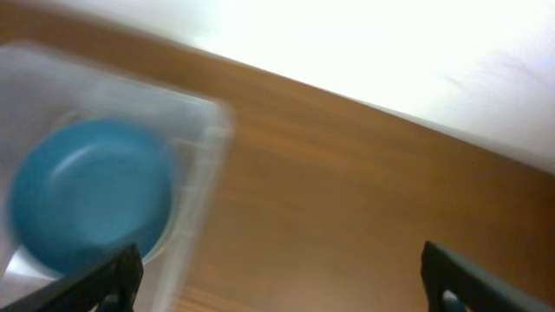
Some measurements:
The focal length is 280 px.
Work out how far point (274,271) is from the camera's viewpoint.
Answer: 0.421 meters.
Can you estimate how far point (274,271) is from point (42,68)?
Answer: 0.493 meters.
distance camera point (42,68)
Answer: 0.454 meters.
